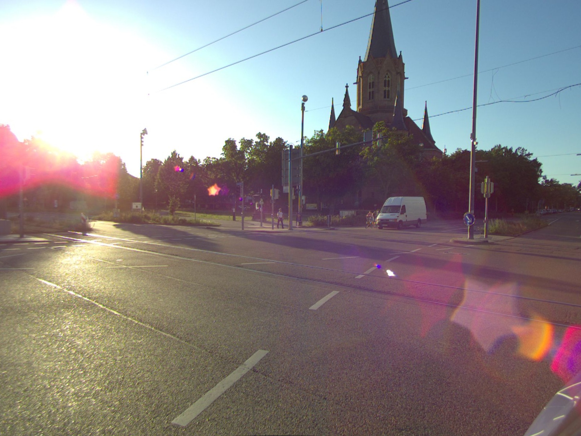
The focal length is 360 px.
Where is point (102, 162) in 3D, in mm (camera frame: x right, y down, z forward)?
(-24156, -6891, 45613)

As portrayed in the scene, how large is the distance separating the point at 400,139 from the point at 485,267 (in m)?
37.4

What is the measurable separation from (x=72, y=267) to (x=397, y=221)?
25.6 m

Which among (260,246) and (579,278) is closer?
(579,278)

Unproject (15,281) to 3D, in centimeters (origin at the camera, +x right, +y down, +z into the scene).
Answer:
(-509, 113, 651)

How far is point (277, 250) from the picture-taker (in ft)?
40.5

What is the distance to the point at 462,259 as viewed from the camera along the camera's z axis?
11102 mm

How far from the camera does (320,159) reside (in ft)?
190

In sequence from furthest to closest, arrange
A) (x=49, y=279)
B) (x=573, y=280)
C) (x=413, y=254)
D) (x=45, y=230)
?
(x=45, y=230)
(x=413, y=254)
(x=573, y=280)
(x=49, y=279)

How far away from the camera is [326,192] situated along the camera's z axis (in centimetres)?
6259

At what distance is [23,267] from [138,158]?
159 ft

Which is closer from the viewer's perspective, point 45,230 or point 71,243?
point 71,243

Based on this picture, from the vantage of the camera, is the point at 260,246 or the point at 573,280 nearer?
the point at 573,280

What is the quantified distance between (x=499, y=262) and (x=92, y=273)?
34.7 ft

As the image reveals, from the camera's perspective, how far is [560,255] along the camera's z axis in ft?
41.4

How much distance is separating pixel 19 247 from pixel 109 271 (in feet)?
20.7

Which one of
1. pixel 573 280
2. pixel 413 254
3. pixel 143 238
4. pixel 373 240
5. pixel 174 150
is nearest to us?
pixel 573 280

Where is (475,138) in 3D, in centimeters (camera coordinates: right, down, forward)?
(926, -383, 1839)

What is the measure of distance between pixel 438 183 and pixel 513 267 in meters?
54.2

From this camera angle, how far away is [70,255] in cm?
1010

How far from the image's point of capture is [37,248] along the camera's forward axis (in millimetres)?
11287

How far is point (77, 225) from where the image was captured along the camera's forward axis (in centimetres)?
2131

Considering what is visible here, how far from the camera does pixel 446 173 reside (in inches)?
2291
